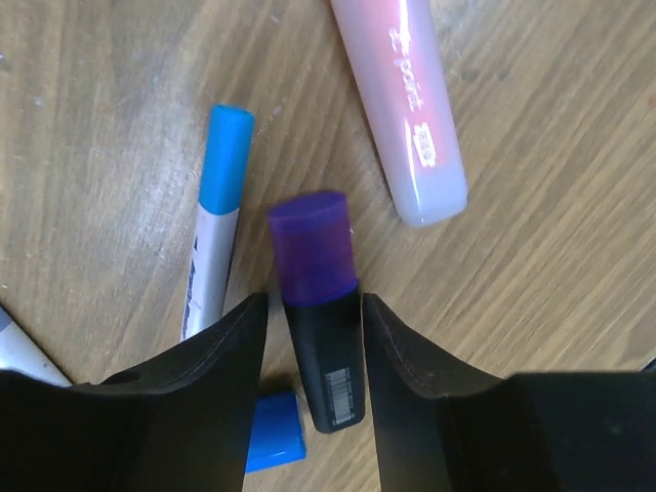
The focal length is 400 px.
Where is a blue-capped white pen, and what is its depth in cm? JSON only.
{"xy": [231, 123], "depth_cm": 11.1}
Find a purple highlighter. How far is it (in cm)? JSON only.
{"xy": [311, 228], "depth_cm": 12.2}
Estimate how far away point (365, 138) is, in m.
0.127
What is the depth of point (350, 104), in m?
0.121
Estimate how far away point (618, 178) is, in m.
0.145
